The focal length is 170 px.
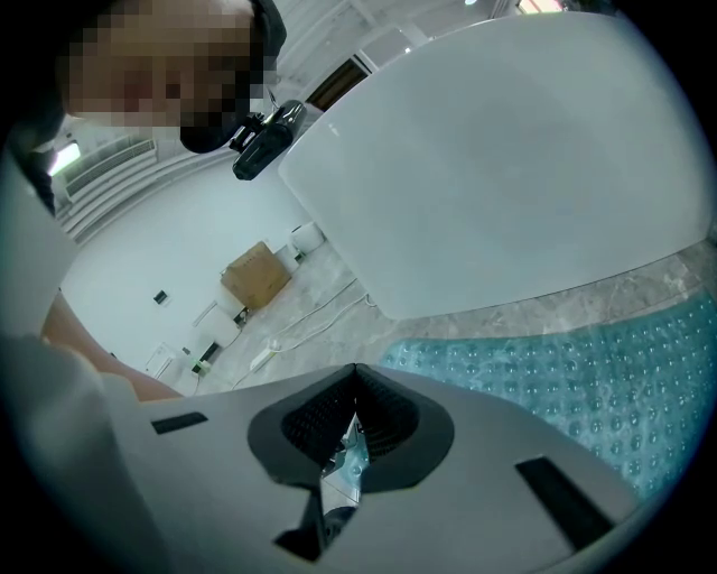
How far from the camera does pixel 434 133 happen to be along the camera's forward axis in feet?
0.678

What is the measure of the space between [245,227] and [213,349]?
6.583 ft

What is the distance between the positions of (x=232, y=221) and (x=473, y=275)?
3.266 m

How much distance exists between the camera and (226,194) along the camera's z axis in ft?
7.466

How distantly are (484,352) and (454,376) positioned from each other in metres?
0.085

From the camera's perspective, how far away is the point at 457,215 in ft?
0.926

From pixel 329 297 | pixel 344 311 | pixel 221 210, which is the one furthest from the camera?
pixel 221 210

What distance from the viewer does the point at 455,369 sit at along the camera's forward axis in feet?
1.056

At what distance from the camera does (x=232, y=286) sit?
196.4cm

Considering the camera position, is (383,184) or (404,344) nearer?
(383,184)

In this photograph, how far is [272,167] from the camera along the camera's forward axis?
306.9cm

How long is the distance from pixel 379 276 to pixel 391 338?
200 mm

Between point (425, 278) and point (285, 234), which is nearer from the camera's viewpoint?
point (425, 278)

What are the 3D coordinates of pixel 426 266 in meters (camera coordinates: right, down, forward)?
(0.156, -0.039, 0.382)

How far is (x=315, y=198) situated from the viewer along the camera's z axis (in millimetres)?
369

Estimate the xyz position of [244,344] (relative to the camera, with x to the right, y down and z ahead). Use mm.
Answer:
(-1011, 544, 1259)

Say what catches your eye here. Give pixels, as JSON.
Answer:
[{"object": "mat", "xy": [582, 371]}]

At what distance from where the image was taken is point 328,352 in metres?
0.616
